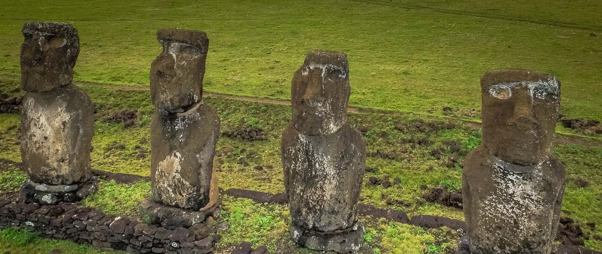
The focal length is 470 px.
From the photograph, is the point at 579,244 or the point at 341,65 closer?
the point at 341,65

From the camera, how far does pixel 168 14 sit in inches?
750

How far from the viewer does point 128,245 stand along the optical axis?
5191 millimetres

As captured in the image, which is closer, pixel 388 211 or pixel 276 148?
pixel 388 211

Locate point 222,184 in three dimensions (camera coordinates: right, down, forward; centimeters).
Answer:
(-119, 87, 712)

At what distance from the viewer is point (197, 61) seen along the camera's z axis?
482cm

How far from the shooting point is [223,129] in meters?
9.30

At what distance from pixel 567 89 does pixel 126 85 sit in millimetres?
10369

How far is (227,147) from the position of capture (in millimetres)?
8484

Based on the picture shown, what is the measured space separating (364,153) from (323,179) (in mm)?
465

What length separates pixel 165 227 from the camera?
5102mm

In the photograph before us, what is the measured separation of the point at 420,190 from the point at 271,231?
2.75 meters

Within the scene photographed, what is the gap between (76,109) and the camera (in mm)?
5473

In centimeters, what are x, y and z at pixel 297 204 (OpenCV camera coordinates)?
(-3, 75, 454)

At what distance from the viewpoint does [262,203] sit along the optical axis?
224 inches

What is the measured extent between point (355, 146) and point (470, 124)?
526cm

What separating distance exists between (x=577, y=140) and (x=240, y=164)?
5893mm

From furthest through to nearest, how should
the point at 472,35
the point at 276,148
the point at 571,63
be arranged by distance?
the point at 472,35
the point at 571,63
the point at 276,148

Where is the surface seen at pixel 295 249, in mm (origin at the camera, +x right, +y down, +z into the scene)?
(-51, 1215, 4688)

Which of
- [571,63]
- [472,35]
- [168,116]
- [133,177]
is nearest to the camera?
[168,116]

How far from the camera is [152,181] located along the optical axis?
17.0ft

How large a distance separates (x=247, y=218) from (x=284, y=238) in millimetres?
626

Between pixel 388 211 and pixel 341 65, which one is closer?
pixel 341 65
